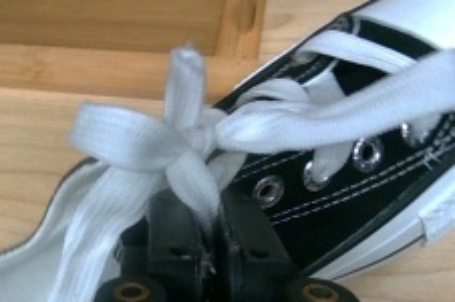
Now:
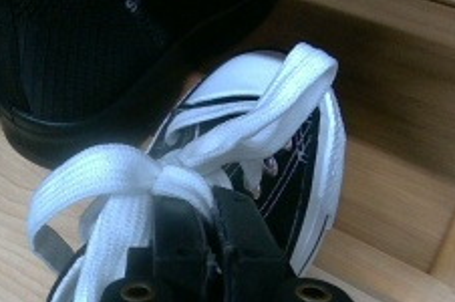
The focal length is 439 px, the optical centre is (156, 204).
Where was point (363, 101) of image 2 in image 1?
out of view
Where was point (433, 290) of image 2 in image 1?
[220, 69]
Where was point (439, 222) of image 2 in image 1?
[215, 7]
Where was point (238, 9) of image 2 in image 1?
out of view
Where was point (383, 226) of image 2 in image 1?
[165, 32]
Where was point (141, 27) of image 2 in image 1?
out of view
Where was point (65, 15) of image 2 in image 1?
out of view
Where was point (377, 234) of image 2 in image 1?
[162, 42]
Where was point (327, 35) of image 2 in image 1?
out of view
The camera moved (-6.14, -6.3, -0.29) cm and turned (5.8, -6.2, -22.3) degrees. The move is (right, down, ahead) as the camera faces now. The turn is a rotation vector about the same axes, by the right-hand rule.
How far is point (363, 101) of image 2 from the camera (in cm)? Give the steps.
Same point in image 1: out of view, so can't triangulate
Depth by eye ≈ 26.2 cm
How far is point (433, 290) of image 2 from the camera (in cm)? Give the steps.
Same point in image 1: (220, 69)
Lens distortion: small
Without the rotation = (220, 69) rotated by (-5.8, 6.2, 22.3) degrees = (305, 156)
Shift in y = 156 - 290 = -134 px
Pixels from centre = 156 - 204 = -48 px
Depth = (focal length · move down - pixels from centre · move ahead) / shift = (439 · (-6.3) - (-48) · (-0.29)) / (-134) = (-2765.7 - 13.92) / (-134) = -2779.62 / (-134) = 20.7 cm
